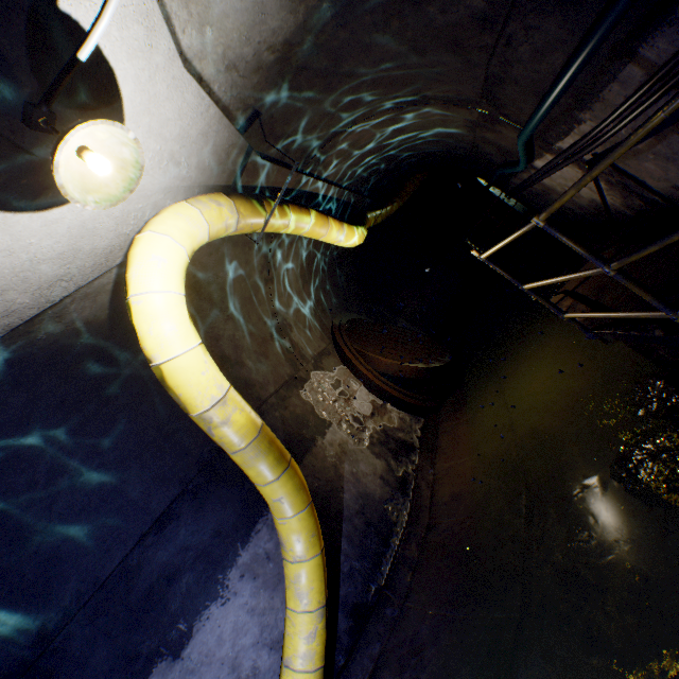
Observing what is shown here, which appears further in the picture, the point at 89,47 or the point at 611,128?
the point at 611,128

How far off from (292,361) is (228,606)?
3.25 metres

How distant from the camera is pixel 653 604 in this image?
2279 millimetres

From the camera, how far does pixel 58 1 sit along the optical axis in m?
1.63

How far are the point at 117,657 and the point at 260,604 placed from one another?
1.38 metres

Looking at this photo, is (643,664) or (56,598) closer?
(643,664)

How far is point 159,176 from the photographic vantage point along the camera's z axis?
2.76 meters

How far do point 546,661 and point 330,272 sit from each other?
7247 millimetres

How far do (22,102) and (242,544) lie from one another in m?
4.13

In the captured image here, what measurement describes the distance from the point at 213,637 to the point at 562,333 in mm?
6584

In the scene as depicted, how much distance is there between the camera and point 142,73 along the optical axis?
7.05 ft

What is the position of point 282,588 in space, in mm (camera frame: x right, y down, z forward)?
(-628, 2751, 3754)

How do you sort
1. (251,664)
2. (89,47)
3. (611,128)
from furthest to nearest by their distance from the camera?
(251,664), (611,128), (89,47)

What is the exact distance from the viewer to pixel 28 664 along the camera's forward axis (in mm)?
3111

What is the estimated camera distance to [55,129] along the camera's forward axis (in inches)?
71.3

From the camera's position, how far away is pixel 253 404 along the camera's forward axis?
459 cm

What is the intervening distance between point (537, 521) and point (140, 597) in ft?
13.9

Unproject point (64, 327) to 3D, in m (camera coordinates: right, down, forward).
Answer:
(-2.40, -0.11, 2.96)

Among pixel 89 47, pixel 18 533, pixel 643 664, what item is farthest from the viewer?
pixel 18 533

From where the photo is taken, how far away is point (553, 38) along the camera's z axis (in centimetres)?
248

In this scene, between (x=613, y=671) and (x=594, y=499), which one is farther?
(x=594, y=499)

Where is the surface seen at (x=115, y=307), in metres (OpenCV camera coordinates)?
(-2.16, -0.31, 3.27)

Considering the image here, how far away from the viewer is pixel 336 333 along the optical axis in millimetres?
7297
